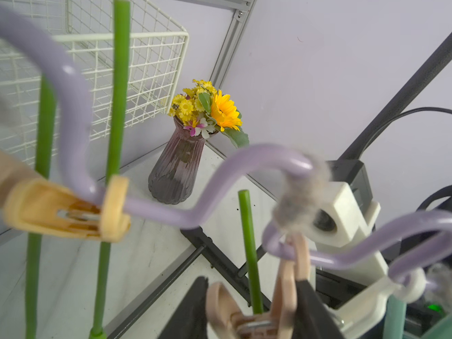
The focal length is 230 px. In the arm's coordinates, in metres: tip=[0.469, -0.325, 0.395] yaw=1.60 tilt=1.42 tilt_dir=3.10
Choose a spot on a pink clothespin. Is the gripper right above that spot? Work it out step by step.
Pink clothespin: at (250, 325)
Where the gripper would land: (253, 289)
Offset right in the image ~ -0.001 m
Offset up in the image ~ -0.012 m
Image right, in the arm's axes = (cos(yaw), sin(yaw)) = (cos(1.60), sin(1.60)) = (-0.029, 1.000)
Image up, in the arm's axes = (-sin(yaw), cos(yaw)) = (-1.000, -0.029)
Move = offset right * image right + offset up * image up = -0.001 * (-0.029, 1.000) + (-0.012) * (-1.000, -0.029) = (0.012, -0.001) m
Goal = tip + move = (0.469, -0.325) + (0.012, -0.001) = (0.481, -0.326) m
Distance to move = sqrt(0.012**2 + (-0.001)**2) = 0.012 m
Lined up (within 0.02 m)? 0.012 < 0.02, so yes
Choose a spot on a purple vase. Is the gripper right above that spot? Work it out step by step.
Purple vase: at (179, 166)
Where the gripper would land: (253, 289)
Offset right in the image ~ -0.053 m
Offset up in the image ~ 0.338 m
Image right, in the arm's axes = (cos(yaw), sin(yaw)) = (cos(1.60), sin(1.60)) = (-0.029, 1.000)
Image up, in the arm's axes = (-sin(yaw), cos(yaw)) = (-1.000, -0.029)
Move = offset right * image right + offset up * image up = -0.053 * (-0.029, 1.000) + 0.338 * (-1.000, -0.029) = (-0.336, -0.063) m
Goal = tip + move = (0.469, -0.325) + (-0.336, -0.063) = (0.133, -0.388) m
Distance to move = sqrt((-0.336)**2 + (-0.063)**2) = 0.342 m
Lined up (within 0.02 m)? 0.342 >= 0.02, so no
